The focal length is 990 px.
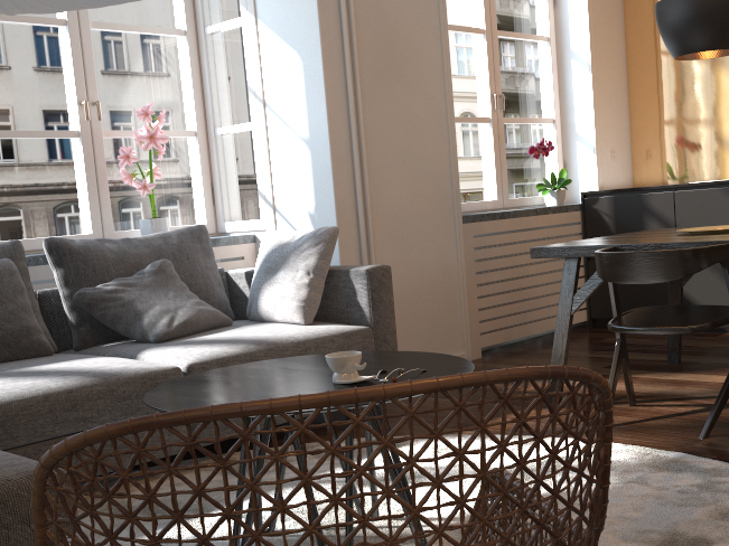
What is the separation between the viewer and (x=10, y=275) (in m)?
3.86

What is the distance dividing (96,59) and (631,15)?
1927 inches

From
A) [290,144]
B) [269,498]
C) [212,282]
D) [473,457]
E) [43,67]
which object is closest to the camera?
[269,498]

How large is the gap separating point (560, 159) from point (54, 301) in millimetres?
3654

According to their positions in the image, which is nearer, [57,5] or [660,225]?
[57,5]

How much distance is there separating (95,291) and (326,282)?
0.96 meters

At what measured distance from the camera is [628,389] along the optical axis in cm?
398

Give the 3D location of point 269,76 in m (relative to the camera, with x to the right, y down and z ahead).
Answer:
(-0.48, -0.99, 5.05)

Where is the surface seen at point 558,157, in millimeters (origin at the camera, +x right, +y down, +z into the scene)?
(1288, -768, 6577)

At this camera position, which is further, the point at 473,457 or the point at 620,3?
the point at 620,3

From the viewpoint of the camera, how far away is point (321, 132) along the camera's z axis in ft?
15.8

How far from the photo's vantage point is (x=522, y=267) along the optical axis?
19.3 ft

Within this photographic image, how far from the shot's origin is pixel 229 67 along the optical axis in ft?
170

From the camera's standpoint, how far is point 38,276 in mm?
4407

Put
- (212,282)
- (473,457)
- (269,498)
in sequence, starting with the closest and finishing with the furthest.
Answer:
(269,498) → (473,457) → (212,282)

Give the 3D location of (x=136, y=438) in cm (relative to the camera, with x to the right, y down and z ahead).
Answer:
(-23, 17, 99)

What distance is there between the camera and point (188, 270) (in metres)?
4.50

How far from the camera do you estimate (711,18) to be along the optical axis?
3901 mm

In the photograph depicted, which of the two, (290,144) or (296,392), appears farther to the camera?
(290,144)

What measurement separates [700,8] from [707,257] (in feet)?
3.66

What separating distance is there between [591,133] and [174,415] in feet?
19.1

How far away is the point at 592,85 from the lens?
6435 millimetres

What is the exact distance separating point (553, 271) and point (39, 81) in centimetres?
4957
